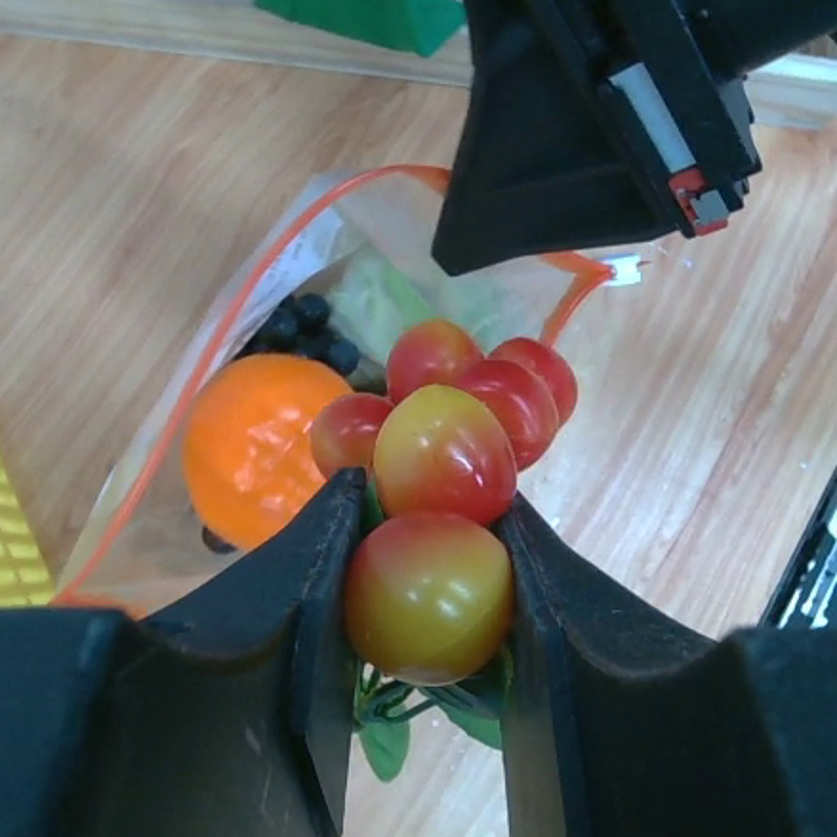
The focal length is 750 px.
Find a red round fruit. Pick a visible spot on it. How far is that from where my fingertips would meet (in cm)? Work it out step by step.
Where the fingertips would meet: pixel (429, 490), depth ≈ 14.9 cm
Red round fruit: pixel (428, 580), depth ≈ 10.2 cm
Ahead = object depth - fingertip depth = 10.2 - 14.9 = -4.7 cm
Right of the fingertips ≈ 0.0 cm
Down from the fingertips ≈ 0.7 cm
Distance = √(ahead² + right² + down²) = √((-4.7)² + 0.0² + 0.7²) = 4.8 cm
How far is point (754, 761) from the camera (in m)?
0.033
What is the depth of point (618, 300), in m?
0.469
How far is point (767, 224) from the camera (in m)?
0.487
